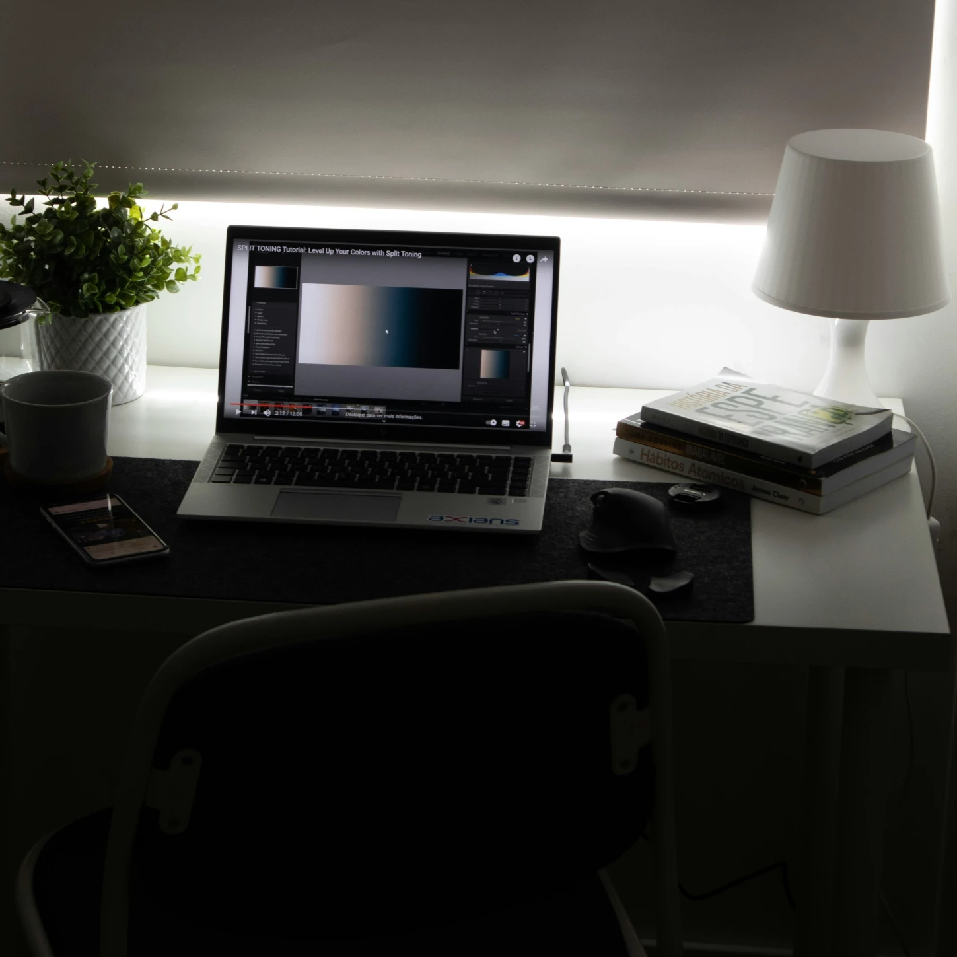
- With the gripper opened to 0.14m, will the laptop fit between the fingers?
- No
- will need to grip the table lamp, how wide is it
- Best guess: 0.17m.
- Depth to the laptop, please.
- Maybe 2.07m.
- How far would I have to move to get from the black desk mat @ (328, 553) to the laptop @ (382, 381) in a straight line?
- About 0.27m, straight-line.
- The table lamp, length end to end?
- It's about 0.26m long.
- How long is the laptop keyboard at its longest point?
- Around 0.30m, longest side.
